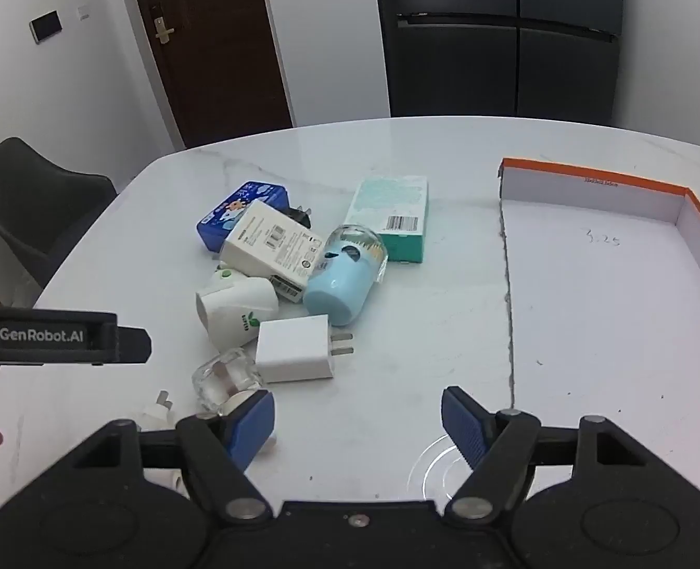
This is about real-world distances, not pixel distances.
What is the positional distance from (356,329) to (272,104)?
2.190m

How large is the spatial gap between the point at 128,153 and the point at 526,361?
2.311m

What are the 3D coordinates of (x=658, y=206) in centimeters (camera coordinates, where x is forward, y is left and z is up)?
(32.1, -33.7, 9.1)

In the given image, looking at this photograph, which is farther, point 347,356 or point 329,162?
point 329,162

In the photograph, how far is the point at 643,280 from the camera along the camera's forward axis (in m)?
0.277

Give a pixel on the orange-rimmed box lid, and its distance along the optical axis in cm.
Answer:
(616, 312), 26.0 cm

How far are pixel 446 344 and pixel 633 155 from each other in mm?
460

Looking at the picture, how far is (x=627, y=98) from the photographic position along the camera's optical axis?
104.8 centimetres

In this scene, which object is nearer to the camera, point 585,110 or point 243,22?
point 585,110

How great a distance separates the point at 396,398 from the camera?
0.806 ft

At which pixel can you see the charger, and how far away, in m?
[297,348], 0.255 m

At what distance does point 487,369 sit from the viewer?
0.250 m

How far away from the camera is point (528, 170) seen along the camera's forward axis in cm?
35.2

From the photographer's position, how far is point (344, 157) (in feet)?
1.626

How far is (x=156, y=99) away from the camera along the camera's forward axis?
6.509 ft

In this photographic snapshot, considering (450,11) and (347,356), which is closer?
(347,356)

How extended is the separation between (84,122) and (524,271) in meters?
2.091

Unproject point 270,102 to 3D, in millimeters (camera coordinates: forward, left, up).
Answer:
(2108, 476, 1088)

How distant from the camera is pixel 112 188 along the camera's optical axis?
3.957ft

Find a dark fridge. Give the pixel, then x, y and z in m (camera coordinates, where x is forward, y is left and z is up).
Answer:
(503, 30), at (1.006, -0.492, 0.841)
